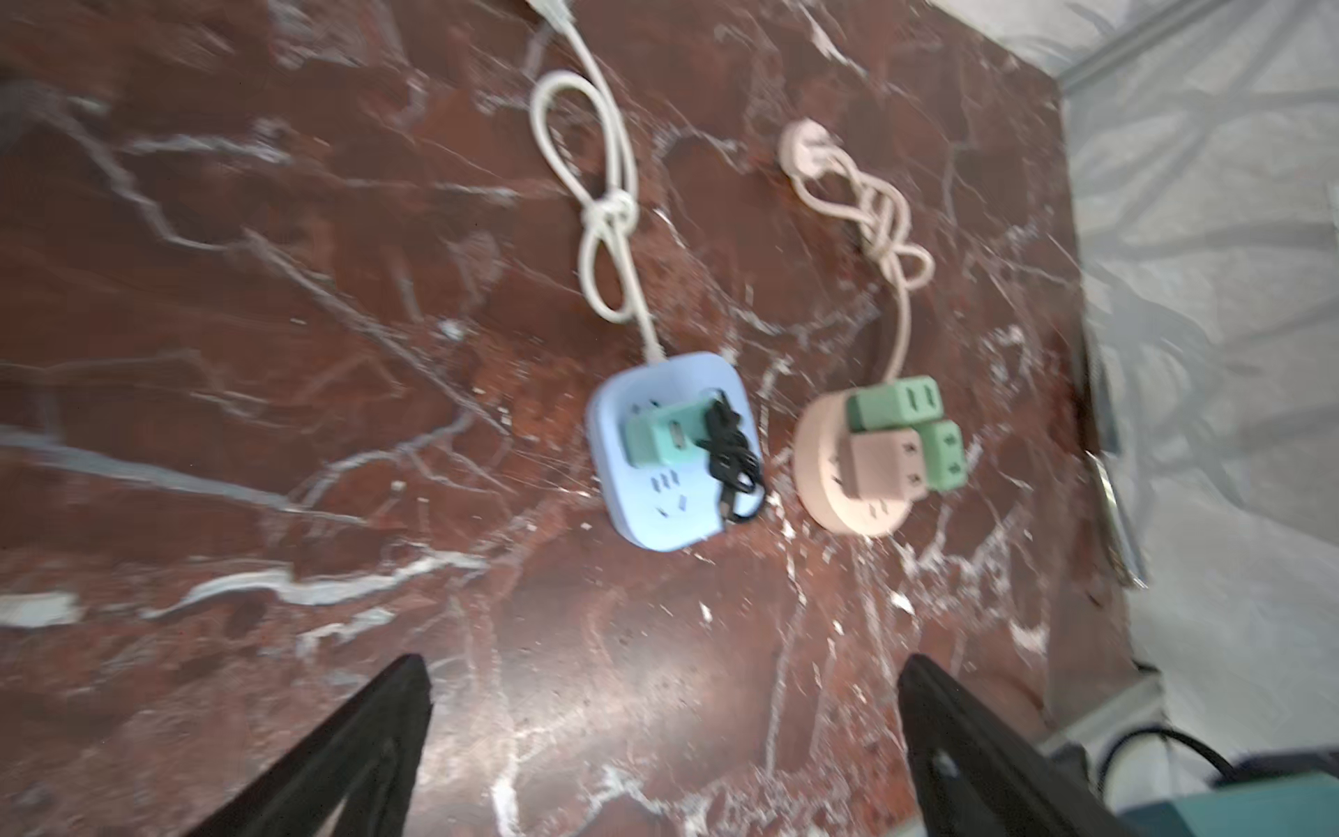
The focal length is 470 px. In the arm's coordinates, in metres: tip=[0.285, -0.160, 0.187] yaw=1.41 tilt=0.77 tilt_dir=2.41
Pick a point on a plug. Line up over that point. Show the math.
Plug: pixel (881, 457)
Spot straight below the gripper: (505, 568)
Gap right in the picture ≈ 0.213 m
Gap up in the picture ≈ 0.057 m
Picture right, in the arm's axes = (cos(yaw), sin(yaw)) = (cos(1.41), sin(1.41)) = (0.160, 0.987)
Picture up, in the arm's axes = (-sin(yaw), cos(yaw)) = (-0.987, 0.160)
Move = gap right · picture right + gap up · picture up = 0.213 · (0.160, 0.987) + 0.057 · (-0.987, 0.160) = (-0.022, 0.219) m
Target = tip + move = (0.285, -0.160) + (-0.022, 0.219) = (0.263, 0.059) m
Length of the move = √((-0.022)² + 0.219²) = 0.220 m
Already lined up (within 0.02 m)? 0.220 ≥ 0.02, so no
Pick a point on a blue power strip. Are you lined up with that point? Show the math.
Blue power strip: pixel (662, 501)
Spot straight below the gripper: (505, 568)
Gap right in the picture ≈ 0.077 m
Gap up in the picture ≈ 0.033 m
Picture right, in the arm's axes = (cos(yaw), sin(yaw)) = (cos(1.41), sin(1.41)) = (0.160, 0.987)
Picture up, in the arm's axes = (-sin(yaw), cos(yaw)) = (-0.987, 0.160)
Move = gap right · picture right + gap up · picture up = 0.077 · (0.160, 0.987) + 0.033 · (-0.987, 0.160) = (-0.020, 0.081) m
Target = tip + move = (0.285, -0.160) + (-0.020, 0.081) = (0.265, -0.079) m
Length of the move = √((-0.020)² + 0.081²) = 0.083 m
Lined up (within 0.02 m)? 0.083 ≥ 0.02, so no
